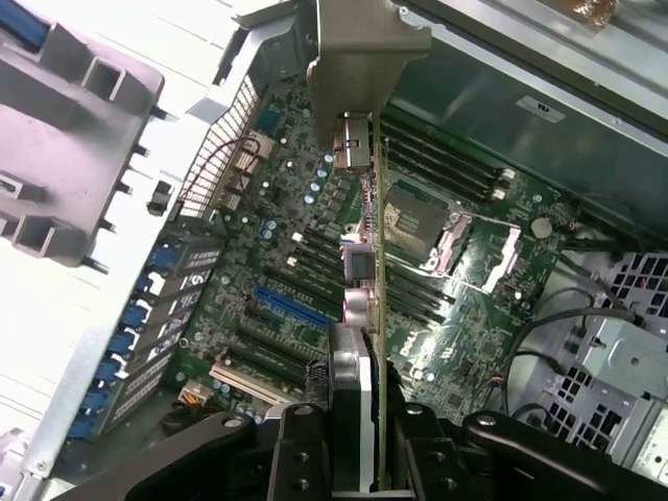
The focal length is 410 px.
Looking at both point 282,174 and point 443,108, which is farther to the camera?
point 282,174

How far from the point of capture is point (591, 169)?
0.311 meters

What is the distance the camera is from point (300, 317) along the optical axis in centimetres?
38.1

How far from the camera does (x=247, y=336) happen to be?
37.6cm

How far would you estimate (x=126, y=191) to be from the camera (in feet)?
1.296

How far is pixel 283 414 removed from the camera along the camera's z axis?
0.106 metres

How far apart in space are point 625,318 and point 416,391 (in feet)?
0.600

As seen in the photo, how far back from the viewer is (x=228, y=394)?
38.1cm

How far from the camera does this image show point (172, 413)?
0.334 meters

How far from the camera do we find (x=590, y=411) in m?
0.347

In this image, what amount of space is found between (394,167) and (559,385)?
0.263 m

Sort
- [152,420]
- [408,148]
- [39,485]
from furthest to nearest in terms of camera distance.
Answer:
[408,148], [152,420], [39,485]

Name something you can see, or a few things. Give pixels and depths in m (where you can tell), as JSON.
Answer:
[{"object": "motherboard", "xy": [262, 219], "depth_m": 0.377}, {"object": "gpu", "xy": [378, 271]}]

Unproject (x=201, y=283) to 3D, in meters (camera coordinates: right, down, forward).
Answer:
(-0.115, 0.025, 0.360)

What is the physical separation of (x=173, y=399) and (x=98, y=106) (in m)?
0.283

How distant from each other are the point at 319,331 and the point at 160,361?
14.0cm

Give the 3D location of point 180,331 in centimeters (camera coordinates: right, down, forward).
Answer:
(-13.6, 6.8, 36.4)

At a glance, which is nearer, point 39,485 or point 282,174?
point 39,485
